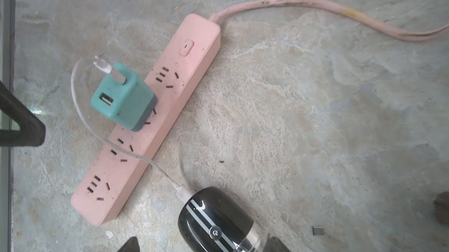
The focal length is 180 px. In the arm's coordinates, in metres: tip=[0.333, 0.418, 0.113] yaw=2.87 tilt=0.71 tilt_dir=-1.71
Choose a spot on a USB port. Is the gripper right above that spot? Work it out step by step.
USB port: at (103, 96)
Going straight down, the gripper lands at: (210, 226)
Offset right in the image ≈ -0.085 m
Offset up in the image ≈ 0.095 m
Image right, in the arm's axes = (cos(yaw), sin(yaw)) = (cos(2.87), sin(2.87)) = (-0.963, 0.268)
Image up, in the arm's axes = (-sin(yaw), cos(yaw)) = (-0.268, -0.963)
Move = offset right × image right + offset up × image up = -0.085 × (-0.963, 0.268) + 0.095 × (-0.268, -0.963) = (0.056, -0.114) m
New position = tip + move = (0.333, 0.418) + (0.056, -0.114) = (0.389, 0.304) m
Length of the move = √(0.056² + (-0.114)²) = 0.127 m
Lined up (within 0.02 m)? 0.127 ≥ 0.02, so no
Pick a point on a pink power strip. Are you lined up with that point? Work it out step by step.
Pink power strip: at (113, 174)
Going straight down, the gripper lands at: (210, 226)
Offset right in the image ≈ -0.098 m
Offset up in the image ≈ 0.040 m
Image right, in the arm's axes = (cos(yaw), sin(yaw)) = (cos(2.87), sin(2.87)) = (-0.963, 0.268)
Image up, in the arm's axes = (-sin(yaw), cos(yaw)) = (-0.268, -0.963)
Move = offset right × image right + offset up × image up = -0.098 × (-0.963, 0.268) + 0.040 × (-0.268, -0.963) = (0.084, -0.065) m
New position = tip + move = (0.333, 0.418) + (0.084, -0.065) = (0.417, 0.353) m
Length of the move = √(0.084² + (-0.065)²) = 0.106 m
Lined up (within 0.02 m)? 0.106 ≥ 0.02, so no
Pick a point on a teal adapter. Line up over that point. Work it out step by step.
Teal adapter: at (126, 102)
Going straight down, the gripper lands at: (210, 226)
Offset right in the image ≈ -0.068 m
Offset up in the image ≈ 0.092 m
Image right, in the arm's axes = (cos(yaw), sin(yaw)) = (cos(2.87), sin(2.87)) = (-0.963, 0.268)
Image up, in the arm's axes = (-sin(yaw), cos(yaw)) = (-0.268, -0.963)
Move = offset right × image right + offset up × image up = -0.068 × (-0.963, 0.268) + 0.092 × (-0.268, -0.963) = (0.041, -0.107) m
New position = tip + move = (0.333, 0.418) + (0.041, -0.107) = (0.374, 0.311) m
Length of the move = √(0.041² + (-0.107)²) = 0.115 m
Lined up before the move (within 0.02 m)? 0.115 ≥ 0.02, so no
